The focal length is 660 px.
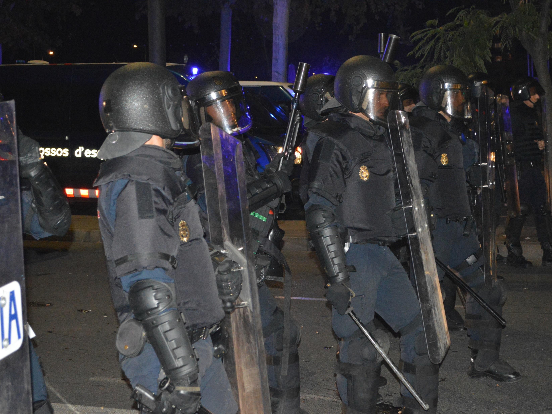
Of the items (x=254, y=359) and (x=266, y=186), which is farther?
(x=266, y=186)

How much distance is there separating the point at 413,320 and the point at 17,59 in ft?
99.6

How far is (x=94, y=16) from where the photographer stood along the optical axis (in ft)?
93.9

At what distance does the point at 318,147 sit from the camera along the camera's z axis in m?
3.55

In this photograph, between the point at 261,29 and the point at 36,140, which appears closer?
the point at 36,140

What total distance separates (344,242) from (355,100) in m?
0.80

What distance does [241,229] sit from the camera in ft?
8.49

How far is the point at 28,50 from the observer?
66.8 ft

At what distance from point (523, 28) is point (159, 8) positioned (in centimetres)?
455

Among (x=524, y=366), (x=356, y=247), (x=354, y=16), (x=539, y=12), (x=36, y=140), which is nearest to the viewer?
(x=356, y=247)

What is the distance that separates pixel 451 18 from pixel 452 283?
79.4ft

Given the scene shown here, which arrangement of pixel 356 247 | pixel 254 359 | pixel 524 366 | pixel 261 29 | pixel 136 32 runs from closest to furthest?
pixel 254 359 → pixel 356 247 → pixel 524 366 → pixel 261 29 → pixel 136 32

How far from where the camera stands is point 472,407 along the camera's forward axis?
13.0ft

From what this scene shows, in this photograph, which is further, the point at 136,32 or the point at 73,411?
the point at 136,32

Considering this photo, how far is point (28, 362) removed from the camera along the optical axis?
196 cm

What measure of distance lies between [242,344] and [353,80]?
1.79 m

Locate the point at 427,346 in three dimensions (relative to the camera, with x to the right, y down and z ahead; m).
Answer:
(0.79, 0.73, 3.41)

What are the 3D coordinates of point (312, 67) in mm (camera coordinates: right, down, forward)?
(1602, -6087, 28630)

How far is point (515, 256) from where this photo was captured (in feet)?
25.0

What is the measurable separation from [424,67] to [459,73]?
4.37m

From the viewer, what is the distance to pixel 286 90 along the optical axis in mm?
11413

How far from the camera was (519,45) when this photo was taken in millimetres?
44241

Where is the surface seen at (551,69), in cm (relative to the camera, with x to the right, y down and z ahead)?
(1770, -885, 4200)
